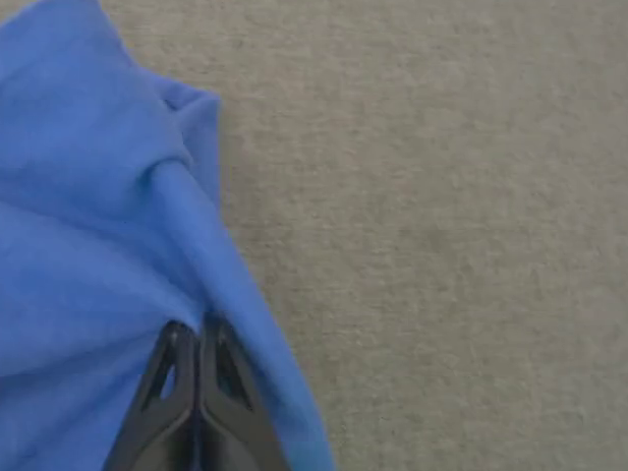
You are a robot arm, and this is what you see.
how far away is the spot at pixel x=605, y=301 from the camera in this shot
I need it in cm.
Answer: I'd say 19.8cm.
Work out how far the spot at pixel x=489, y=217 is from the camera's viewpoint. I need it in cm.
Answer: Somewhere near 19.1cm.
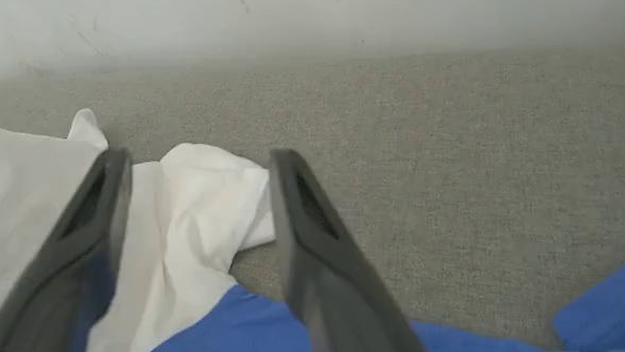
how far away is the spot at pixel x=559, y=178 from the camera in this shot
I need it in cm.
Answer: I'd say 35.0cm.
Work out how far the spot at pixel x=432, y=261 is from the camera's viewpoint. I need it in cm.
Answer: Somewhere near 33.1cm.
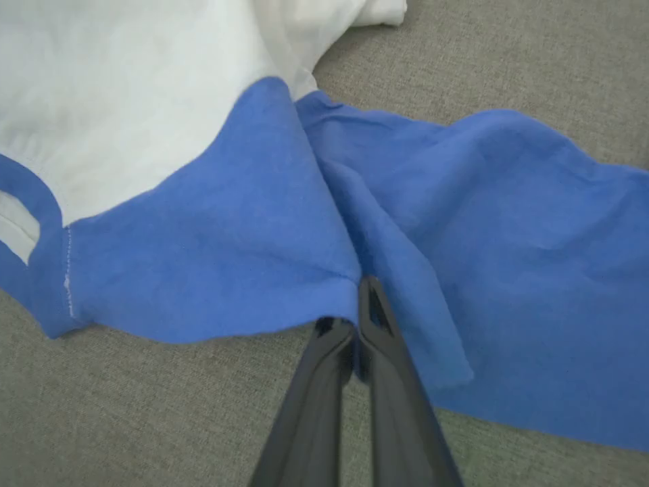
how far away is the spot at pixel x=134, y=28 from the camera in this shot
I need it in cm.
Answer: I'd say 17.1cm.
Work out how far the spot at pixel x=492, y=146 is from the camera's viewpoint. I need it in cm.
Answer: Somewhere near 13.3cm.
